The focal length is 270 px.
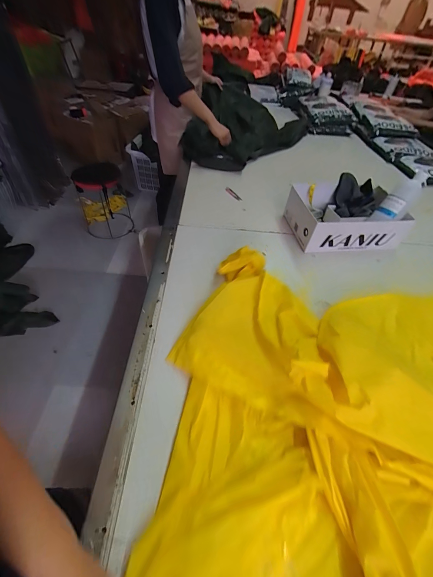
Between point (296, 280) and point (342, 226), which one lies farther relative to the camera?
point (296, 280)

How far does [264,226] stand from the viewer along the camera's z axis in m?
0.98

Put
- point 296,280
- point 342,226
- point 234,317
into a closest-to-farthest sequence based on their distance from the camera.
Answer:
point 234,317 < point 342,226 < point 296,280

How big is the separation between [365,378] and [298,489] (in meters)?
0.21

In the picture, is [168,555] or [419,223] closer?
[168,555]

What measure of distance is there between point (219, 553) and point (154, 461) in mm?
159

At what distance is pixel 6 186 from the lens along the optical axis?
2106mm

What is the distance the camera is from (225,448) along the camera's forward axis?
1.525ft

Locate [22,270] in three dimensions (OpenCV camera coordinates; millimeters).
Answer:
(-1279, -119, 1755)

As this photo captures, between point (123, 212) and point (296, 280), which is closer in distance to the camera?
point (296, 280)

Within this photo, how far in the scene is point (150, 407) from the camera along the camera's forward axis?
1.696 ft

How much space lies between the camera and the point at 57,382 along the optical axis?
54.62 inches

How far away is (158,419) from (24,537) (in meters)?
0.24

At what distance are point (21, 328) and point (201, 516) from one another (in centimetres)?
159.3

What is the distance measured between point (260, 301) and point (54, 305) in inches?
62.44

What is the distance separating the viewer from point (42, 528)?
29.5 centimetres

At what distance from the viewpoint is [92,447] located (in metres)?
1.26

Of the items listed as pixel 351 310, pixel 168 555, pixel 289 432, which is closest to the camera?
pixel 168 555

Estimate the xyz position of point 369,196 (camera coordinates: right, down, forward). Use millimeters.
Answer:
(559, -336, 973)

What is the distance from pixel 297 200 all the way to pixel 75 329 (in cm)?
141.3

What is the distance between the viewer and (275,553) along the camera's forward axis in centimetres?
37.7

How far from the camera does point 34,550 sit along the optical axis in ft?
0.93

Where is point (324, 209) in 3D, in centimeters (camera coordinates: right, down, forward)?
(41.8, -30.6, 103.1)
